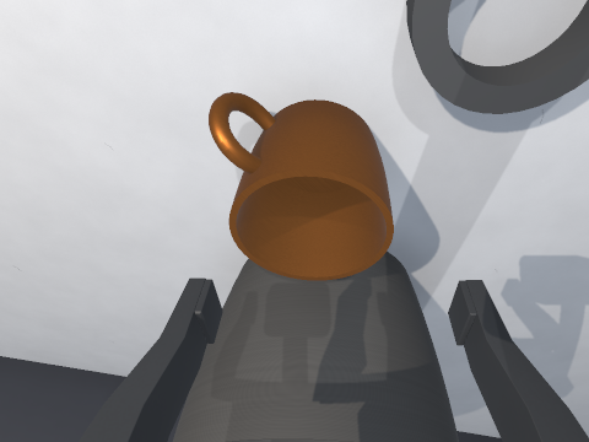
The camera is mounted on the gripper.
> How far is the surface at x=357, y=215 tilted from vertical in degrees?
4
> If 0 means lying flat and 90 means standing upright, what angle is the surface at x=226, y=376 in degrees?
86
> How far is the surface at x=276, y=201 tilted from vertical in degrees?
6
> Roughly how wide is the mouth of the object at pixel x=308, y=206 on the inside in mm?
85
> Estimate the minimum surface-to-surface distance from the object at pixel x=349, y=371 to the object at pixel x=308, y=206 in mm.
29
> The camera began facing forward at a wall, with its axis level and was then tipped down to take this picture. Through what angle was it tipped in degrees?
43
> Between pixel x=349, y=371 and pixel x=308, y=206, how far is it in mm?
120
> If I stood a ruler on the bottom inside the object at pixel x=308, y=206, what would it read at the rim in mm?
76
